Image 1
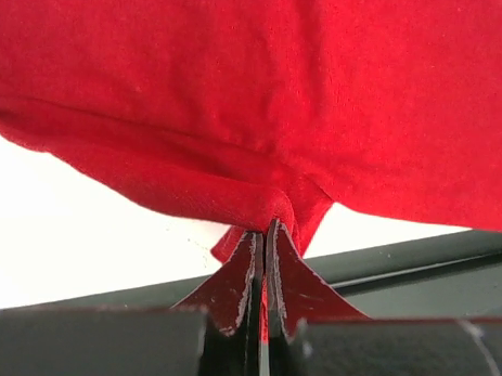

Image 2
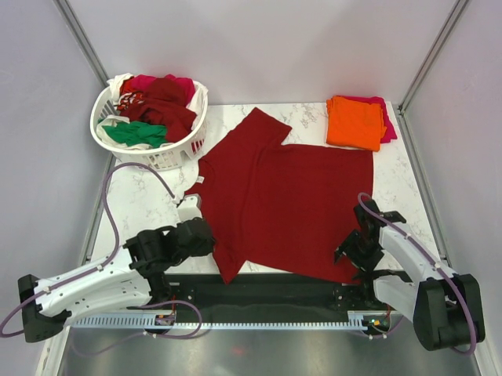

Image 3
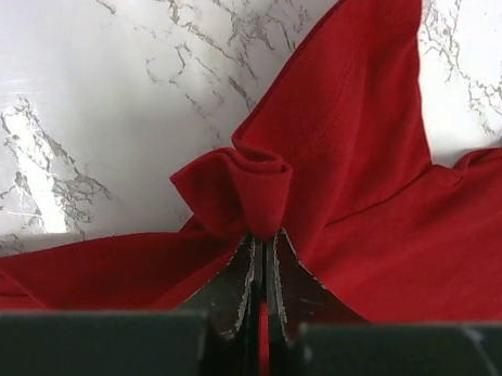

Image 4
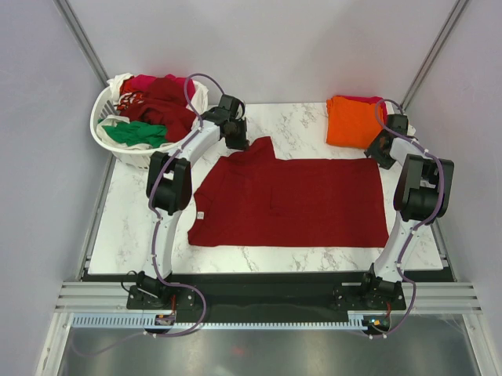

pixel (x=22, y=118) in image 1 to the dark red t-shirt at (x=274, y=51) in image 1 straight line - 14.1 cm.
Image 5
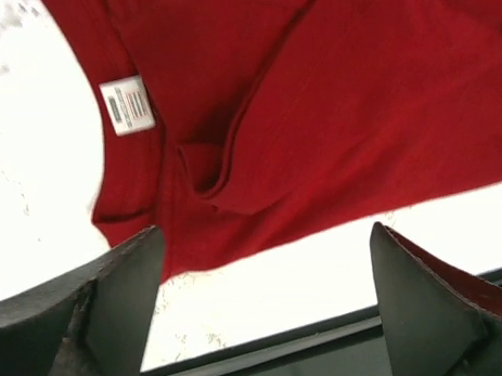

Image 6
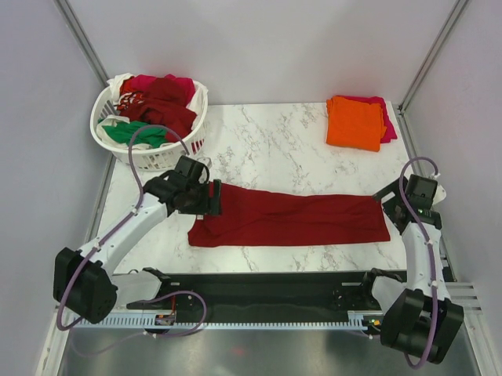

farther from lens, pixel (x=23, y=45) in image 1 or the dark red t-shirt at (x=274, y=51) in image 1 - The dark red t-shirt at (x=274, y=51) in image 1.
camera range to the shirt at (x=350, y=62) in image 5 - 23.0 cm.
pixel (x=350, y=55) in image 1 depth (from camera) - 26.6 cm.
